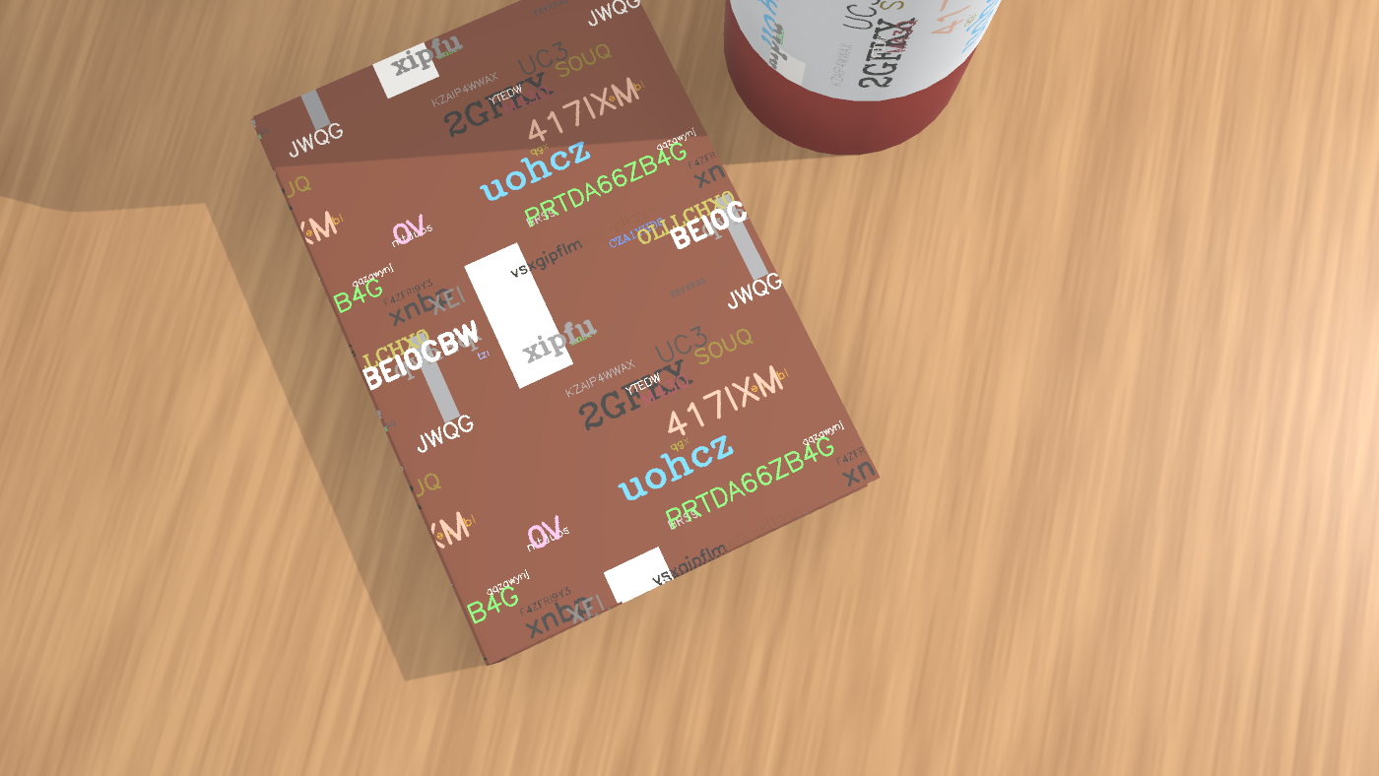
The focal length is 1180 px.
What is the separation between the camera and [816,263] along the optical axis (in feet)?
1.176

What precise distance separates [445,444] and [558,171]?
8.4 centimetres

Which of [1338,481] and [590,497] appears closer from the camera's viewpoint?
[590,497]

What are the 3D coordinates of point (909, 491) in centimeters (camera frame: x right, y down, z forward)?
(6.4, 3.0, 34.6)

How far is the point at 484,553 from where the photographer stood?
31.9 cm

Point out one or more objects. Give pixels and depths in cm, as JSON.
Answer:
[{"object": "book", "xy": [559, 313], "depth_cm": 33.1}]

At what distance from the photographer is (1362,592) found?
34.0 cm

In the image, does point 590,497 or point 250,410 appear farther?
point 250,410

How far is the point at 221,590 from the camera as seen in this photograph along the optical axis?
13.45 inches

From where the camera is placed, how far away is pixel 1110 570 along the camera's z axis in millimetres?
342

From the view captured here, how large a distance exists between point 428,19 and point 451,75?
4.1 centimetres

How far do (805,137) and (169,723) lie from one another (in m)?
0.250

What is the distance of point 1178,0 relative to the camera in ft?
1.226

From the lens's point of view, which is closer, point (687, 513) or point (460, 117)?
point (687, 513)

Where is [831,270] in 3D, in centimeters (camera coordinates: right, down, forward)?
(4.3, -3.6, 35.8)

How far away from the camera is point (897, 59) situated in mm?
301

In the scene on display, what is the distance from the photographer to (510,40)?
1.135ft
